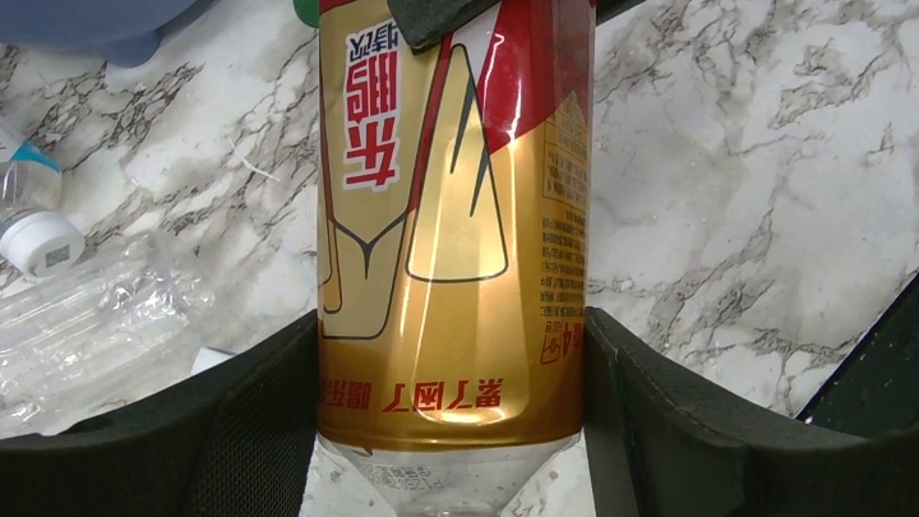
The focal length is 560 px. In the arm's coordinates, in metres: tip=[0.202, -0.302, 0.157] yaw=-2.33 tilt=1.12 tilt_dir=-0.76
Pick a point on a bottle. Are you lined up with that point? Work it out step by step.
Bottle: at (457, 138)
Where the gripper would land if lowered straight down: (452, 319)
Gap right in the image ≈ 0.002 m
Gap up in the image ≈ 0.031 m
Image right, in the arm's axes = (cos(yaw), sin(yaw)) = (cos(-2.33), sin(-2.33)) = (-0.688, -0.725)
Image up, in the arm's axes = (-sin(yaw), cos(yaw)) = (0.725, -0.688)
Move = gap right * image right + gap up * image up = 0.002 * (-0.688, -0.725) + 0.031 * (0.725, -0.688) = (0.021, -0.023) m
New position = tip + move = (0.202, -0.302) + (0.021, -0.023) = (0.223, -0.325) m
Distance to move = sqrt(0.021^2 + (-0.023)^2) = 0.031 m
Lined up (within 0.02 m)? 0.031 >= 0.02, so no
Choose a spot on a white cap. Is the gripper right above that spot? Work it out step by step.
White cap: at (40, 244)
Where the gripper would land if lowered straight down: (452, 319)
Gap right in the image ≈ -0.199 m
Gap up in the image ≈ 0.048 m
Image right, in the arm's axes = (cos(yaw), sin(yaw)) = (cos(-2.33), sin(-2.33)) = (-0.688, -0.725)
Image up, in the arm's axes = (-sin(yaw), cos(yaw)) = (0.725, -0.688)
Move = gap right * image right + gap up * image up = -0.199 * (-0.688, -0.725) + 0.048 * (0.725, -0.688) = (0.172, 0.111) m
New position = tip + move = (0.202, -0.302) + (0.172, 0.111) = (0.374, -0.191) m
Distance to move = sqrt(0.172^2 + 0.111^2) = 0.205 m
Lined up (within 0.02 m)? 0.205 >= 0.02, so no
